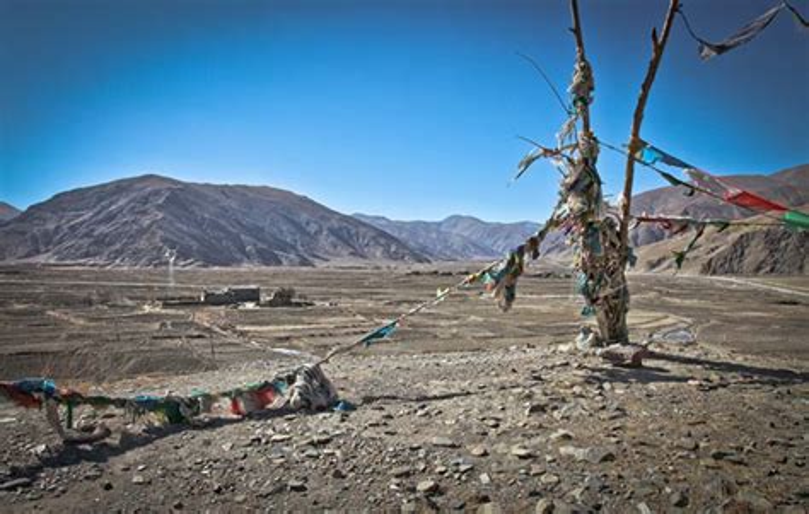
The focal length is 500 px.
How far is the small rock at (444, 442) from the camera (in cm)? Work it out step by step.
Edge pixels: (430, 442), (458, 444)
Physical span ~ 31.5 cm
Span in pixels = sqrt((458 - 430)**2 + (444 - 442)**2) = 28 px
Distance = focal length * physical span / span in pixels = 500 * 31.5 / 28 = 562.5 cm
